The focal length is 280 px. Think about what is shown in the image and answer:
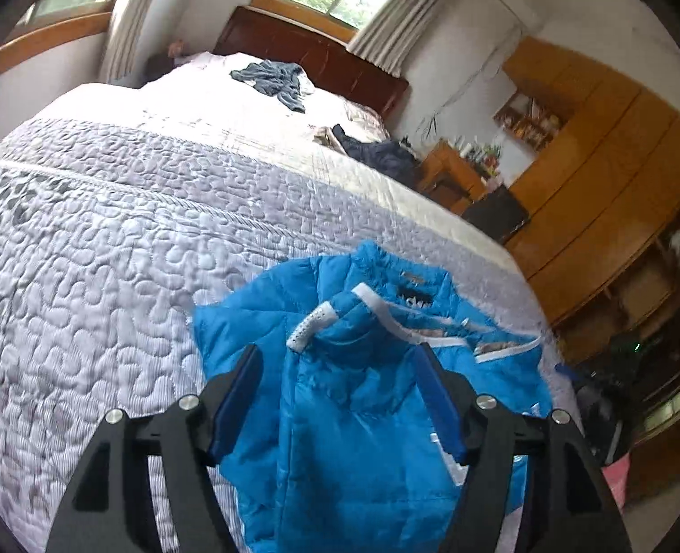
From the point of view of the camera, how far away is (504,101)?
2355 millimetres

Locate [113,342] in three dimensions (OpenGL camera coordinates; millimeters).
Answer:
(-180, -52, -160)

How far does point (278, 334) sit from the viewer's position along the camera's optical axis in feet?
0.663

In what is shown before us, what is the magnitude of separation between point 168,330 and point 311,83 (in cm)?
243.0

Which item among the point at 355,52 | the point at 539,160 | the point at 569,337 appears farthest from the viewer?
the point at 355,52

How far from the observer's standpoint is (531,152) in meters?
2.175

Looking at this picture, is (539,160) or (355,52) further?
(355,52)

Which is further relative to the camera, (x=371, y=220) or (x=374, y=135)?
(x=374, y=135)

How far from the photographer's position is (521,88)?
6.752 feet

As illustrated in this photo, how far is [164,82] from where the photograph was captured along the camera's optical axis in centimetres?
104.2

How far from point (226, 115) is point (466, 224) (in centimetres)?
74.5

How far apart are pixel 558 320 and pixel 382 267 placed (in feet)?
5.552

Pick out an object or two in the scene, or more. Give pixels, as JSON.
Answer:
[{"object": "blue quilted jacket", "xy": [364, 417]}]

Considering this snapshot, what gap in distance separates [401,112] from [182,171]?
112.63 inches

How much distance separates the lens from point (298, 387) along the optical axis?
6.52 inches

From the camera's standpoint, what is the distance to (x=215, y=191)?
31.9cm

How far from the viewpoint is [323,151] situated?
57.1cm

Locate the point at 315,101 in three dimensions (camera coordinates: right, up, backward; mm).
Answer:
(-196, 1403, -1885)
